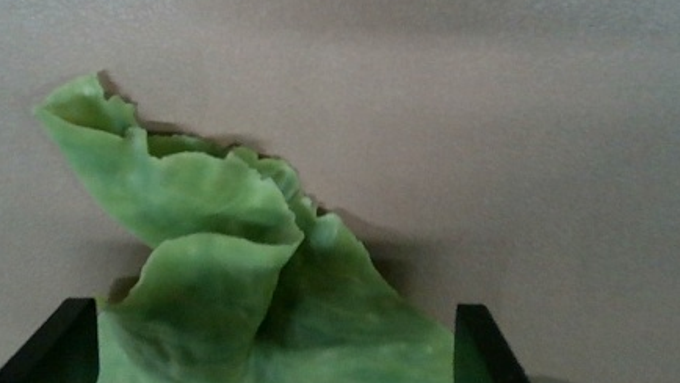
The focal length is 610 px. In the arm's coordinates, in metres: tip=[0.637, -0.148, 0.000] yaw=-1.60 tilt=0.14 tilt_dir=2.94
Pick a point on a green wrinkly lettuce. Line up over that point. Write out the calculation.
Green wrinkly lettuce: at (264, 331)
Spot straight below the gripper: (277, 332)
Offset right in the image ≈ -0.003 m
Offset up in the image ≈ 0.004 m
Image right, in the arm's axes = (cos(yaw), sin(yaw)) = (cos(-1.60), sin(-1.60)) = (-0.029, -1.000)
Image up, in the arm's axes = (-sin(yaw), cos(yaw)) = (1.000, -0.029)
Move = offset right · image right + offset up · image up = -0.003 · (-0.029, -1.000) + 0.004 · (1.000, -0.029) = (0.004, 0.003) m
New position = tip + move = (0.637, -0.148) + (0.004, 0.003) = (0.641, -0.145) m
Length of the move = √(0.004² + 0.003²) = 0.005 m
Already lined up (within 0.02 m)? 0.005 < 0.02, so yes
